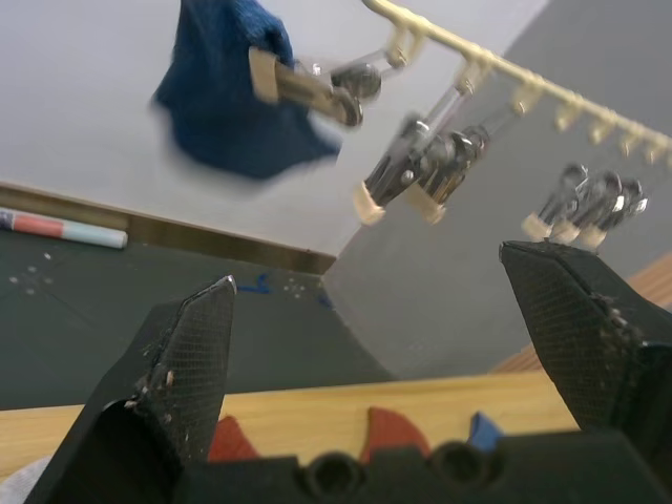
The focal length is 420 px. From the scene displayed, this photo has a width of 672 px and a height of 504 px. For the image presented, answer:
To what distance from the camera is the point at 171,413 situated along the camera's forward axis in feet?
0.218

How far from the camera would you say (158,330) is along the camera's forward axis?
0.241 ft

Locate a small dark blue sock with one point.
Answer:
[227, 90]

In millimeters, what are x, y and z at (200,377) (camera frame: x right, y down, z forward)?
(-26, 24, 79)

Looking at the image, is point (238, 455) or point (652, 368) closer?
point (652, 368)

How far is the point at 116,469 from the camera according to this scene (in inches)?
2.41

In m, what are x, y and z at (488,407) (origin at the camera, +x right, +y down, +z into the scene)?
(0.161, 0.164, 0.438)

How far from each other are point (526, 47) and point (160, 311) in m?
0.998

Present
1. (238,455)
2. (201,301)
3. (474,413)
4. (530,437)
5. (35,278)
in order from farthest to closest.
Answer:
(35,278), (474,413), (238,455), (201,301), (530,437)

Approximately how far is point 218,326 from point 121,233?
1104mm

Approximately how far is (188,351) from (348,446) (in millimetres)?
294

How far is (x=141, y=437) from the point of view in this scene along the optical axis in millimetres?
64

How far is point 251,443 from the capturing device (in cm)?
29.1

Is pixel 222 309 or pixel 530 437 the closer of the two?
pixel 530 437

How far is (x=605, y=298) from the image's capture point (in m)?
0.069

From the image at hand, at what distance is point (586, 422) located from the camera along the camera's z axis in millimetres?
74

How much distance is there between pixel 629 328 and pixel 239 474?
61mm

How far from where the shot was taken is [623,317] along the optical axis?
65 mm
